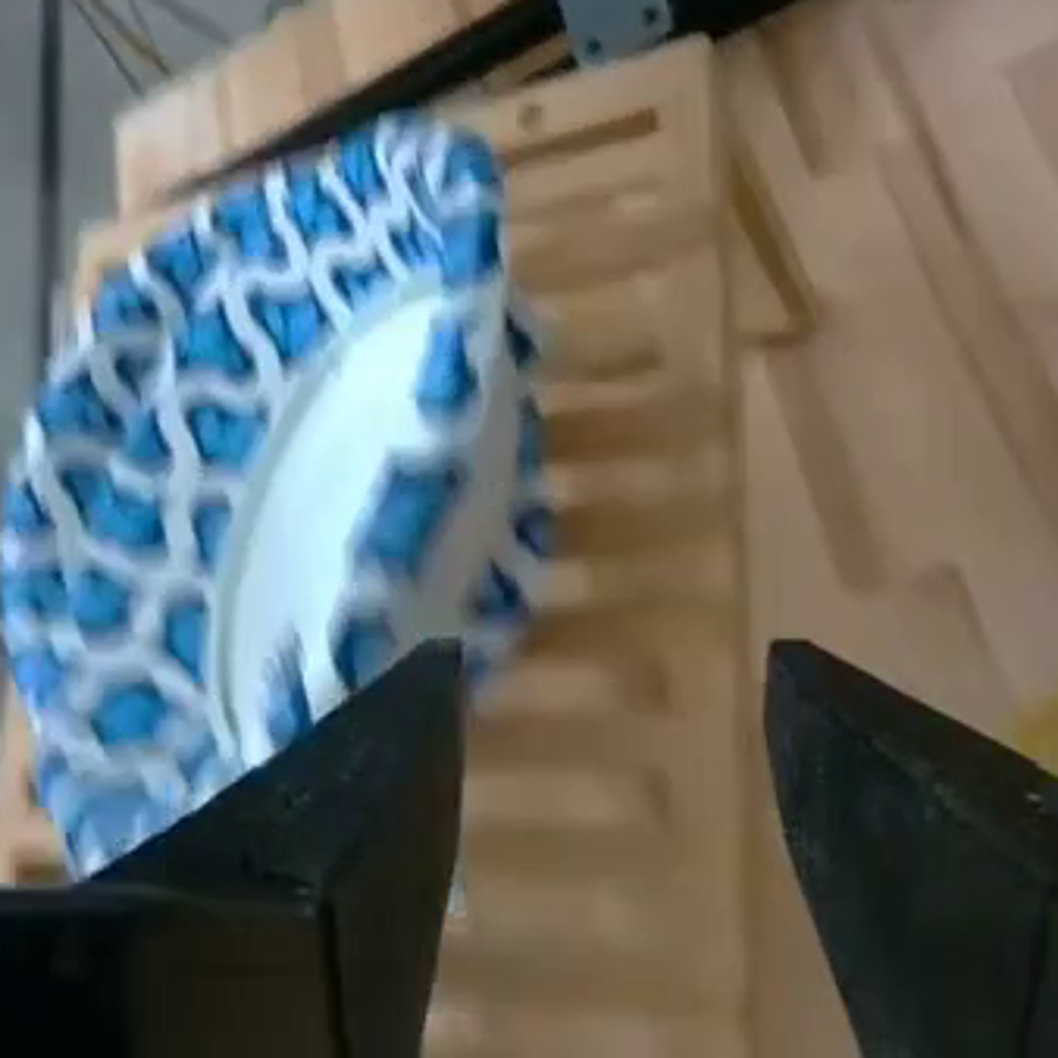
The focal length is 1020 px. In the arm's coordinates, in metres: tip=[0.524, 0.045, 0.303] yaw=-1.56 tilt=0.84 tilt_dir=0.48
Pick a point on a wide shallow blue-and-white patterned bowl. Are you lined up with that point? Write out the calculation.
Wide shallow blue-and-white patterned bowl: pixel (192, 546)
Spot straight below the gripper: (943, 832)
Error right in the picture ≈ -0.164 m
Error up in the picture ≈ 0.071 m
Picture right, in the arm's axes = (cos(yaw), sin(yaw)) = (cos(-1.56), sin(-1.56)) = (0.011, -1.000)
Picture up, in the arm's axes = (-sin(yaw), cos(yaw)) = (1.000, 0.011)
Move = error right · picture right + error up · picture up = -0.164 · (0.011, -1.000) + 0.071 · (1.000, 0.011) = (0.069, 0.165) m
Goal = tip + move = (0.524, 0.045) + (0.069, 0.165) = (0.593, 0.210) m
Length of the move = √(0.069² + 0.165²) = 0.179 m
Lined up (within 0.02 m)? 0.179 ≥ 0.02, so no
